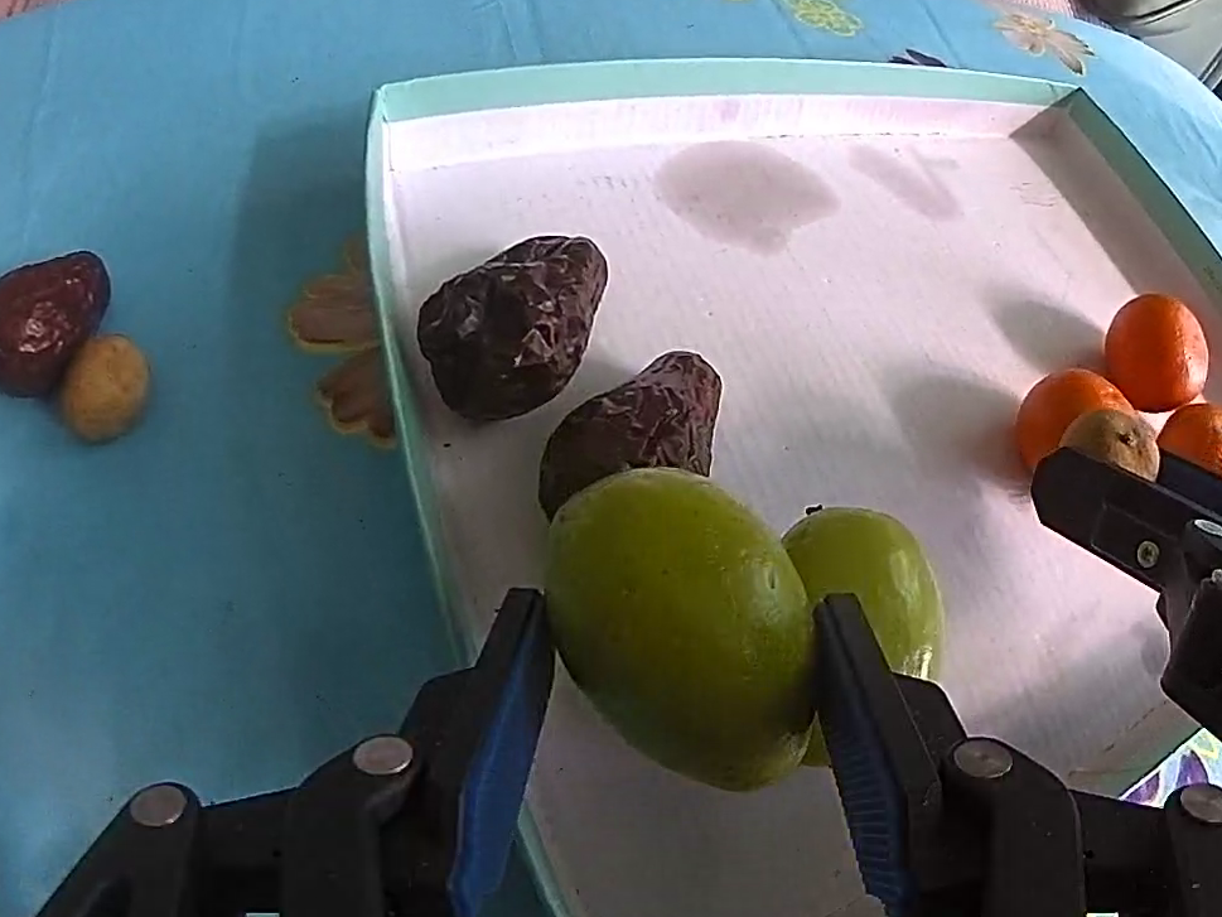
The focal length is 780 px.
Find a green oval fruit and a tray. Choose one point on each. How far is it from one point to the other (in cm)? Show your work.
Green oval fruit: pixel (676, 601), depth ~ 9.9 cm
Tray: pixel (880, 249), depth ~ 23.4 cm
Difference in the image plane ~ 9.9 cm
Depth difference = 23.4 - 9.9 = 13.5 cm
Distance = sqrt(difference in the image plane**2 + depth difference**2) = sqrt(9.9**2 + 13.5**2) = 16.7 cm
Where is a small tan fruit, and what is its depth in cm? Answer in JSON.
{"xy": [102, 396], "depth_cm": 14.4}
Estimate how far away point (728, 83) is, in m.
0.232
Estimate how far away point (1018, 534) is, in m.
0.188
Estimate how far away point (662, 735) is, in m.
0.101
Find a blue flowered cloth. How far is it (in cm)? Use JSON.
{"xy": [18, 566], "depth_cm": 12.8}
